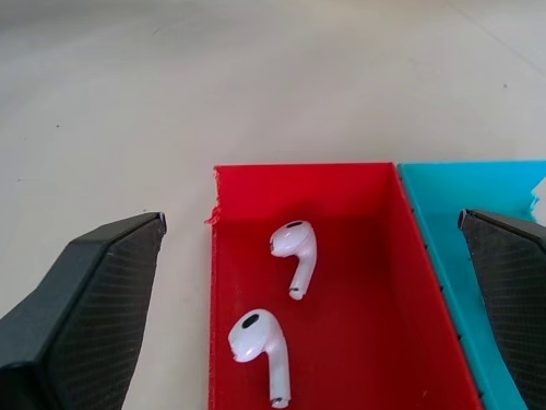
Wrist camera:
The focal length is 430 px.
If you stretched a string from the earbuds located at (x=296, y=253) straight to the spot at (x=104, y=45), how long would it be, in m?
The distance is about 0.210 m.
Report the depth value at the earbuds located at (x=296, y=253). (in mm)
Approximately 190 mm.
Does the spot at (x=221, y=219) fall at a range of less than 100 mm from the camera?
nope
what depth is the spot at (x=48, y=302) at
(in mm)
64 mm from the camera.
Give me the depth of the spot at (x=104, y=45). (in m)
The spot at (x=104, y=45) sits about 0.297 m away.
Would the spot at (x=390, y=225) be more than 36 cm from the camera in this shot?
nope
